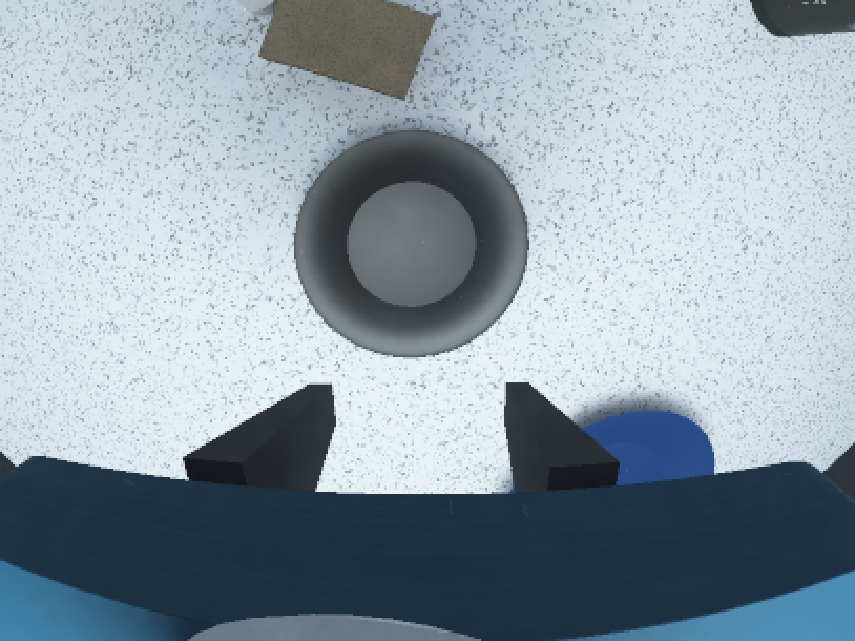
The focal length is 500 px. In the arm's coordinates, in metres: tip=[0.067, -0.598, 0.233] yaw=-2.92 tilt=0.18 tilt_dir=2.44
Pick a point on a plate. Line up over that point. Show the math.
Plate: at (410, 244)
Going straight down, the gripper lands at: (404, 246)
Error right in the image ≈ 0.003 m
Error up in the image ≈ 0.000 m
Image right, in the arm's axes = (cos(yaw), sin(yaw)) = (cos(-2.92), sin(-2.92)) = (-0.976, -0.220)
Image up, in the arm's axes = (-sin(yaw), cos(yaw)) = (0.220, -0.976)
Move = error right × image right + error up × image up = 0.003 × (-0.976, -0.220) + 0.000 × (0.220, -0.976) = (-0.003, -0.001) m
Goal = tip + move = (0.067, -0.598) + (-0.003, -0.001) = (0.064, -0.599) m
Distance to move = √((-0.003)² + (-0.001)²) = 0.003 m
Lined up before the move (within 0.02 m)? 0.003 < 0.02, so yes
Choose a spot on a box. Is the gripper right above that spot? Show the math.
Box: at (347, 36)
Going straight down, the gripper lands at: (404, 246)
Error right in the image ≈ -0.030 m
Error up in the image ≈ 0.129 m
Image right, in the arm's axes = (cos(yaw), sin(yaw)) = (cos(-2.92), sin(-2.92)) = (-0.976, -0.220)
Image up, in the arm's axes = (-sin(yaw), cos(yaw)) = (0.220, -0.976)
Move = error right × image right + error up × image up = -0.030 × (-0.976, -0.220) + 0.129 × (0.220, -0.976) = (0.058, -0.119) m
Goal = tip + move = (0.067, -0.598) + (0.058, -0.119) = (0.125, -0.717) m
Distance to move = √(0.058² + (-0.119)²) = 0.132 m
Lined up (within 0.02 m)? 0.132 ≥ 0.02, so no
